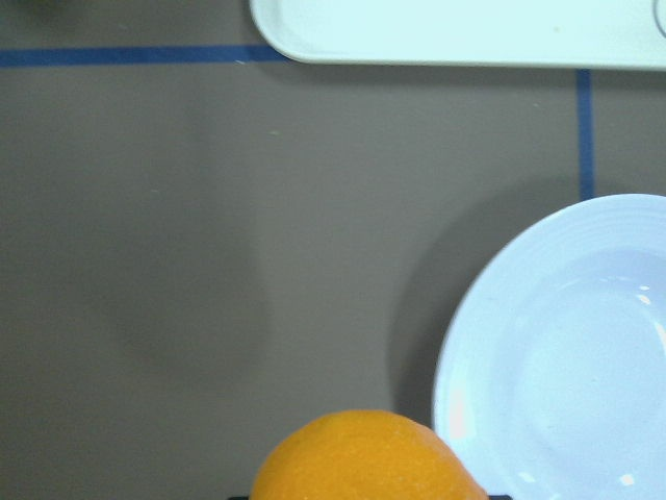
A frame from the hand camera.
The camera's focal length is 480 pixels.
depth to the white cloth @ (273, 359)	Not in the image.
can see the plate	Yes.
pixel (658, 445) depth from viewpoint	27.8 cm.
